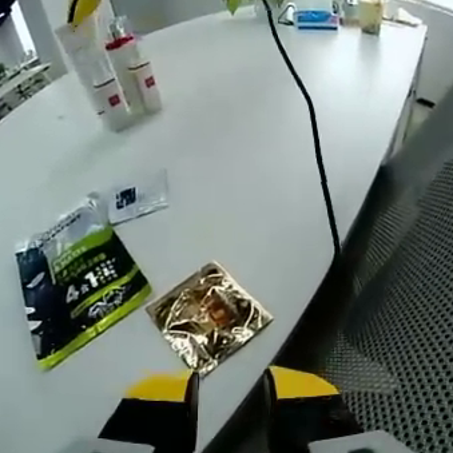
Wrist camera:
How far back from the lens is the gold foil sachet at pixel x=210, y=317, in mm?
around 180 mm

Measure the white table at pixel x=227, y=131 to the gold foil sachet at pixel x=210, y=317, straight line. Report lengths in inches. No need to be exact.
around 9 in

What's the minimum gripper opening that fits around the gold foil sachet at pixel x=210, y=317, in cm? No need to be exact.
around 6 cm

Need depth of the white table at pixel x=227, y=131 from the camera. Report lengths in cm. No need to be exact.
around 32 cm

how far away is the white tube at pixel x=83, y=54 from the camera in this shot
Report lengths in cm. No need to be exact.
around 29 cm

